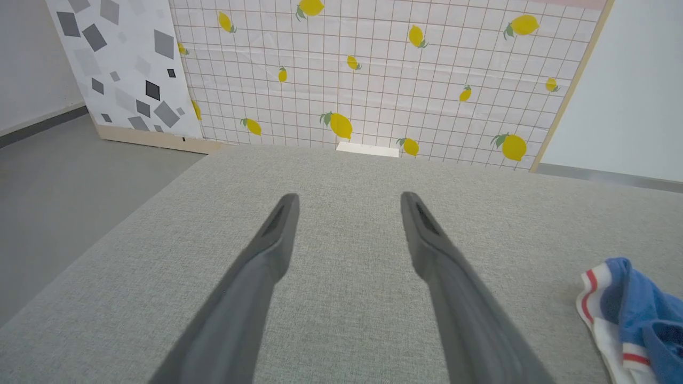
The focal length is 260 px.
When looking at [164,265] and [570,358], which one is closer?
[570,358]

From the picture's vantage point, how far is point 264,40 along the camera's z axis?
2.710 ft

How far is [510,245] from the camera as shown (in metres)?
0.26

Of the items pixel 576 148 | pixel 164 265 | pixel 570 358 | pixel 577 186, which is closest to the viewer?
pixel 570 358

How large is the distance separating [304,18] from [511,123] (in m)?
0.73

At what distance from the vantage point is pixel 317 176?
1.209ft

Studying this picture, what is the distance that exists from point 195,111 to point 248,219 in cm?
92.6

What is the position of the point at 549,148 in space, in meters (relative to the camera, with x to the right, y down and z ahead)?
(0.849, -0.139, 1.025)

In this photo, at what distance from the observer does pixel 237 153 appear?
44.5 cm

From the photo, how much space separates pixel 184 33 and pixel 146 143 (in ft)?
1.87

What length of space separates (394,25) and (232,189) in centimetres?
68.3

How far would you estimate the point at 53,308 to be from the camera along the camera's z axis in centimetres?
20.2

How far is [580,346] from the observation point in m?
0.18

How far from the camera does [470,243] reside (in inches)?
10.32

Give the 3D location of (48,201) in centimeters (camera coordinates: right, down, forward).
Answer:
(-102.2, 6.6, 85.9)

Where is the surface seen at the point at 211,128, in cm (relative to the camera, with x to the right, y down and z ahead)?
(-52.0, -22.2, 104.8)

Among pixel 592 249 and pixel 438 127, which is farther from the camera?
pixel 438 127

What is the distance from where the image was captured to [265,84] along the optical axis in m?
0.91

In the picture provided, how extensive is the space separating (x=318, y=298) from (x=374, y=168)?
22.5 cm

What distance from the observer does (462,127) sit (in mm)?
866

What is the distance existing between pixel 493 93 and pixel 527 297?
76.1cm

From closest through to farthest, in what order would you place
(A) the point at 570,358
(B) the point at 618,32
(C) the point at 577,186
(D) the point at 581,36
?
(A) the point at 570,358, (C) the point at 577,186, (D) the point at 581,36, (B) the point at 618,32

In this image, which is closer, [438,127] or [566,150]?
[438,127]
